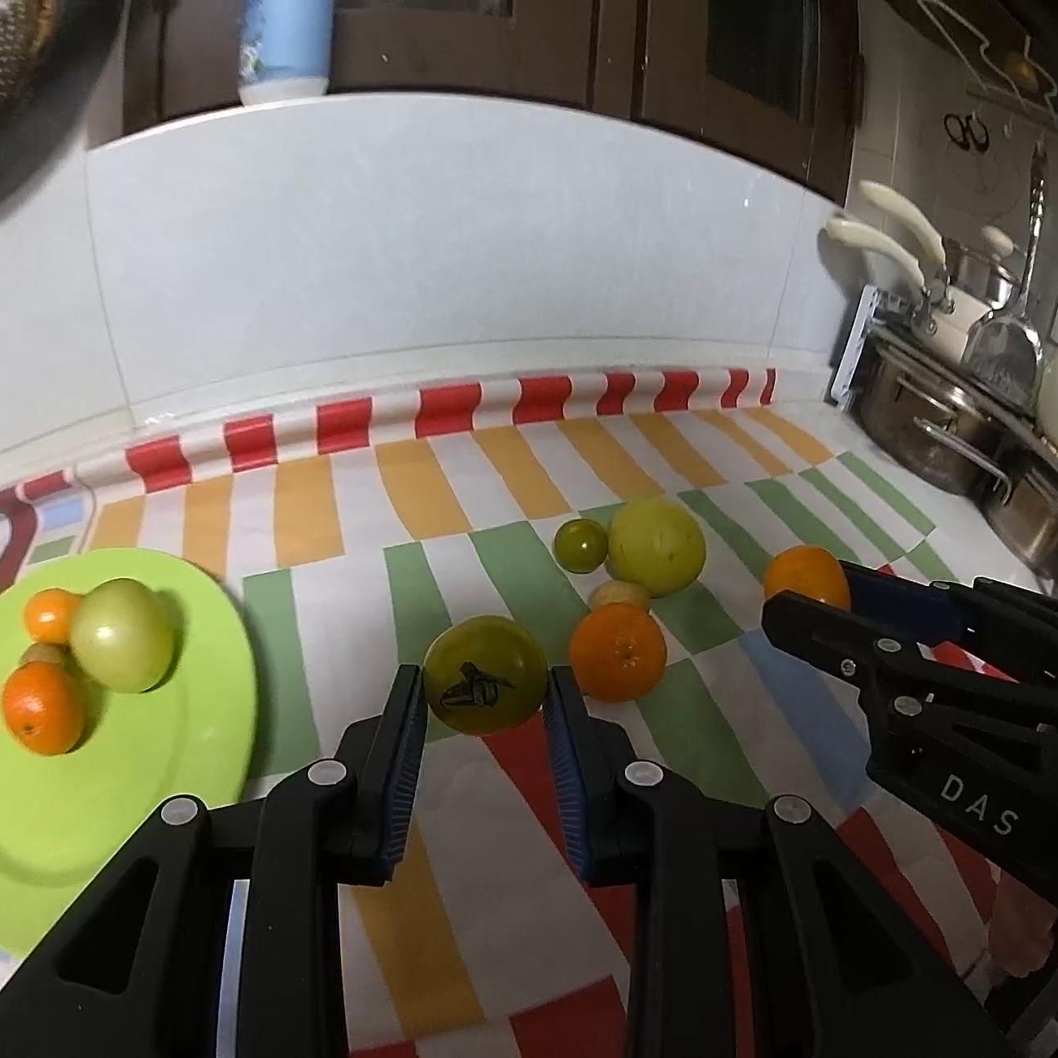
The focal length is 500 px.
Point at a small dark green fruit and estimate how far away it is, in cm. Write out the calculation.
Pixel: (580, 544)
Endpoints: (579, 518), (579, 574)
Apparent size = 574 - 518 = 56 px
Physical size ~ 2.9 cm
Depth = focal length * physical size / apparent size = 500 * 2.9 / 56 = 25.9 cm
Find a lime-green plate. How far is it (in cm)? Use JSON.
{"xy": [108, 782], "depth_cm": 14.7}
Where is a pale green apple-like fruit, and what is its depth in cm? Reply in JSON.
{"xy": [122, 636], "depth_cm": 16.2}
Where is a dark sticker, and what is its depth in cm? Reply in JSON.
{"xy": [483, 682], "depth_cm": 10.6}
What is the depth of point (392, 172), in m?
0.241
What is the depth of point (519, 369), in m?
0.360
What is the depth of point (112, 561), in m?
0.223
